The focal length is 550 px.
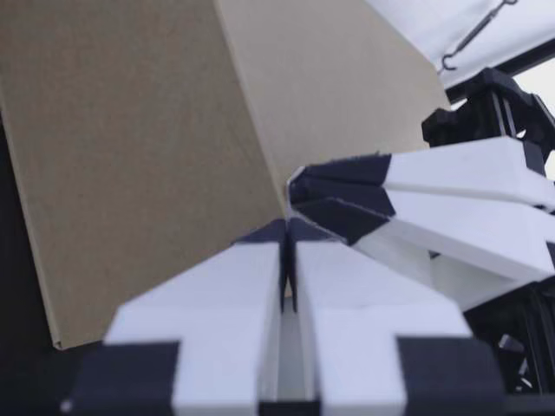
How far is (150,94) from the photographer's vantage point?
0.202m

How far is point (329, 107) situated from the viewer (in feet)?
0.822

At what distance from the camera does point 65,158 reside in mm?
222

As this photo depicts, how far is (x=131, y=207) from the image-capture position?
0.205m

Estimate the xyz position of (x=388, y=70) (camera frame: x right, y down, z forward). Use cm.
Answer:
(6.3, -9.1, 37.4)

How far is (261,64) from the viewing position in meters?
0.204

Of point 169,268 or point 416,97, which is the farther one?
point 416,97

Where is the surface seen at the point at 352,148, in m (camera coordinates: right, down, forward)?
(0.027, -0.026, 0.255)

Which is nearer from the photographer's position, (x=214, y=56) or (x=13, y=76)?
(x=214, y=56)

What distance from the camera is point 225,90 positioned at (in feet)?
0.616

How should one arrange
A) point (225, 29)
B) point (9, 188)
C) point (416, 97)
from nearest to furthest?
point (225, 29) → point (9, 188) → point (416, 97)

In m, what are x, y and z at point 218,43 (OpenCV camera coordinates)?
(-0.026, -0.056, 0.190)

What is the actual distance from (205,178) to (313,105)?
0.221 feet

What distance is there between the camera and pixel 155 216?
19.9 centimetres

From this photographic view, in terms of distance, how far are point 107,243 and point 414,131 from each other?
23.2 centimetres

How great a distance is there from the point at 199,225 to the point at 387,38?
0.906 feet

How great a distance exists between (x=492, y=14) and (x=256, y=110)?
0.449 metres

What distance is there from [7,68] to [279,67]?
121 mm

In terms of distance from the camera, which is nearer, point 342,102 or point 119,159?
point 119,159

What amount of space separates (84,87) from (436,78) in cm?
39.4

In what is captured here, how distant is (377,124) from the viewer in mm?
305

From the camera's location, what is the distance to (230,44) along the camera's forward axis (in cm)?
18.9

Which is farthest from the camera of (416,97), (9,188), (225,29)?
(416,97)
